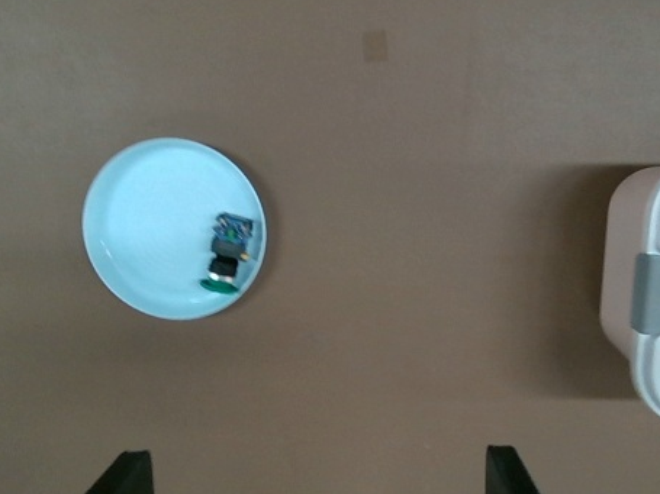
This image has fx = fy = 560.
- How far is pixel [245, 49] away from pixel [535, 235]?
Options: 22.0 centimeters | 35.2 centimeters | 56.2 centimeters | 89.8 centimeters
- 35.2 centimeters
- From the camera, how far is pixel [480, 422]?
Options: 61.6 centimeters | 103.9 centimeters
- 61.6 centimeters
- Which sits in front relative to the camera, pixel [177, 457] or pixel [506, 68]?
Options: pixel [177, 457] | pixel [506, 68]
- pixel [506, 68]
- In three-dimensional space, how far apart are pixel [506, 68] and pixel [522, 60]?
Options: 1.8 centimeters | 3.4 centimeters
- 1.8 centimeters
